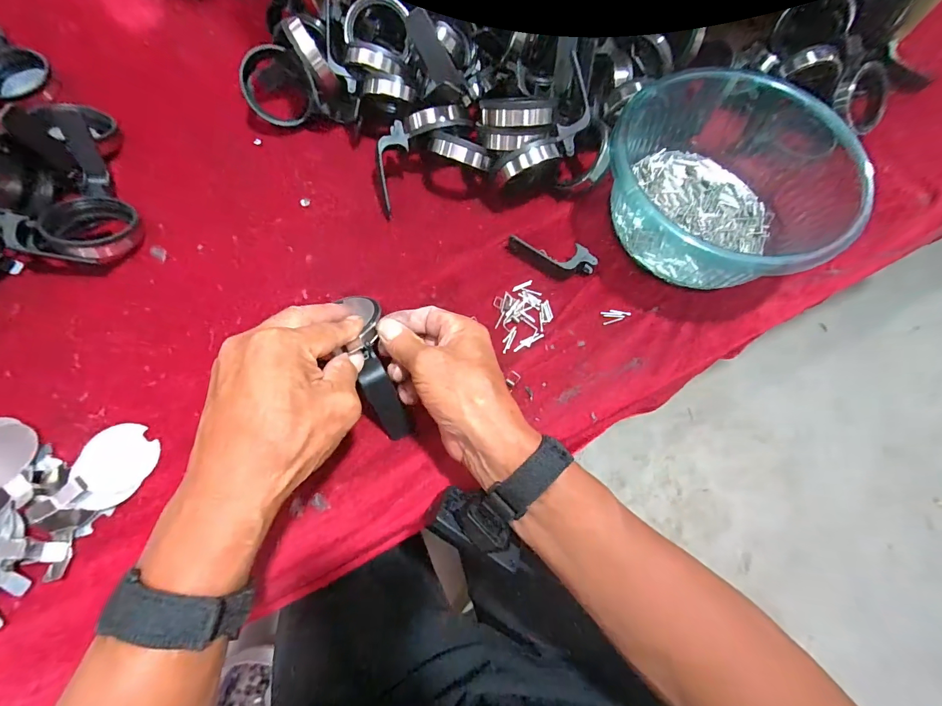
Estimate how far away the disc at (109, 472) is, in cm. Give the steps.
Edges: (76, 502), (145, 433)
Actual size ≈ 8.2 cm
Size in the image = sqrt((145 - 76)^2 + (502 - 433)^2) = 98 px
Focal length ≈ 400 px
Distance = focal length * actual size / size in the image = 400 * 8.2 / 98 = 33.5 cm
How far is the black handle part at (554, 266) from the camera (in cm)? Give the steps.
Edges: (508, 250), (598, 261)
Actual size ≈ 9.0 cm
Size in the image = sqrt((598 - 508)^2 + (261 - 250)^2) = 91 px
Distance = focal length * actual size / size in the image = 400 * 9.0 / 91 = 39.6 cm
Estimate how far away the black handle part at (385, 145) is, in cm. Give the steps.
Edges: (403, 123), (382, 205)
Actual size ≈ 8.6 cm
Size in the image = sqrt((403 - 382)^2 + (205 - 123)^2) = 85 px
Distance = focal length * actual size / size in the image = 400 * 8.6 / 85 = 40.5 cm
